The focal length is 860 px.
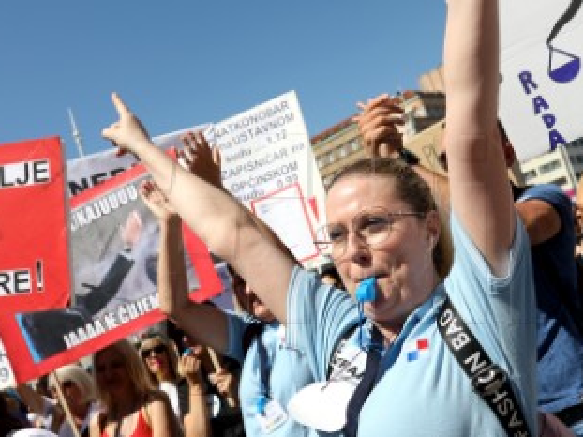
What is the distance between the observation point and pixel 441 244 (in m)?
2.01

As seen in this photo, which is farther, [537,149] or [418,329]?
[537,149]

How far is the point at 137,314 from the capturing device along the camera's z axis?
4.83m

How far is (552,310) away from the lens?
2.98 metres

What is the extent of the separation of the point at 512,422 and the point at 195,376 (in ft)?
11.0

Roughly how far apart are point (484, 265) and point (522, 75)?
74.0 inches

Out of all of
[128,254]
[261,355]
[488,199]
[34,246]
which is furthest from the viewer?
[128,254]

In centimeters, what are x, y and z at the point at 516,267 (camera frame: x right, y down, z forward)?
(43, 9, 161)

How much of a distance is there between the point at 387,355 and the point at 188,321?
170 centimetres

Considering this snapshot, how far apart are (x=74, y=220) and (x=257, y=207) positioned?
67.1 inches

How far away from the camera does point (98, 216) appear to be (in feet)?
17.3

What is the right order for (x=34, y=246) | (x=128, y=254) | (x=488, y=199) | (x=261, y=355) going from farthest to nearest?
(x=128, y=254)
(x=34, y=246)
(x=261, y=355)
(x=488, y=199)

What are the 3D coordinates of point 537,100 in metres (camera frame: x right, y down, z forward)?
(0.94, -0.45, 3.24)

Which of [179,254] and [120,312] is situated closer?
[179,254]

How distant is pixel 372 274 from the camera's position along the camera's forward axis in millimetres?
1753

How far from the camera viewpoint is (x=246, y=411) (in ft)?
10.7

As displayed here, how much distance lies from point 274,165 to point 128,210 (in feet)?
5.58

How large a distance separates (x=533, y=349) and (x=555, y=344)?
144 cm

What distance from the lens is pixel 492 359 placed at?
1572 millimetres

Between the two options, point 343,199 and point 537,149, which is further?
point 537,149

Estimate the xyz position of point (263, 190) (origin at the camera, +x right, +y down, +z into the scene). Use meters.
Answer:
(-0.20, -0.21, 6.66)

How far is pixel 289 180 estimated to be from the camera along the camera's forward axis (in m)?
6.52

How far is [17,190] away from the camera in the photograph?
4276 mm
